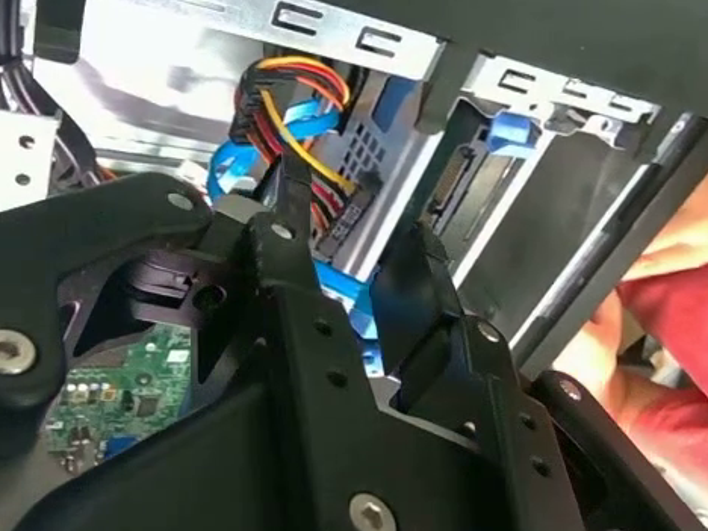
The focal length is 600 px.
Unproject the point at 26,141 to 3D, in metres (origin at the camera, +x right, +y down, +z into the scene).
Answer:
(-0.075, -0.028, 0.131)

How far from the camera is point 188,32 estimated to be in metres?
0.289

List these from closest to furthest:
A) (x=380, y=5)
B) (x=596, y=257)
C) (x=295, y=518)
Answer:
(x=295, y=518)
(x=380, y=5)
(x=596, y=257)

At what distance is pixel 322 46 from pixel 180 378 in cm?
34.2

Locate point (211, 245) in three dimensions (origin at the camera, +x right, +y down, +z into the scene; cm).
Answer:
(-2.7, -0.4, 11.3)

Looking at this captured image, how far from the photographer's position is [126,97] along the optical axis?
298mm

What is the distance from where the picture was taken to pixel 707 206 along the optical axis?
0.456 m

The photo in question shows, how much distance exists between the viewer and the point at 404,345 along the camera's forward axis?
13.3cm

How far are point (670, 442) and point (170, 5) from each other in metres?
0.801

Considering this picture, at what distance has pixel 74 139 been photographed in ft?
0.576

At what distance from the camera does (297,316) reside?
3.47 inches

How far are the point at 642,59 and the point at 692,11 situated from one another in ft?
0.057

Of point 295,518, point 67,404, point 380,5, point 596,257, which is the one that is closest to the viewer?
point 295,518

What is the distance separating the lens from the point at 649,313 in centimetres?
78.2

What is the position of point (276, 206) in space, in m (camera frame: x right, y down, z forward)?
(-0.017, -0.013, 0.130)

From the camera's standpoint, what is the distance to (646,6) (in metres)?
0.166

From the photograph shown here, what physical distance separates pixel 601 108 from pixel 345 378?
149 millimetres

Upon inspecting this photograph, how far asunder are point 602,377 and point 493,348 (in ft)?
1.800

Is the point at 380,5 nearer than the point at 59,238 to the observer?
No

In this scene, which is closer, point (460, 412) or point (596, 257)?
point (460, 412)

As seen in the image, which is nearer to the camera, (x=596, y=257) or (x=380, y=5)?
(x=380, y=5)

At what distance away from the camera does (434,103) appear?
16.3cm

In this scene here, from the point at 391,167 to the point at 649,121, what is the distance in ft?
0.288
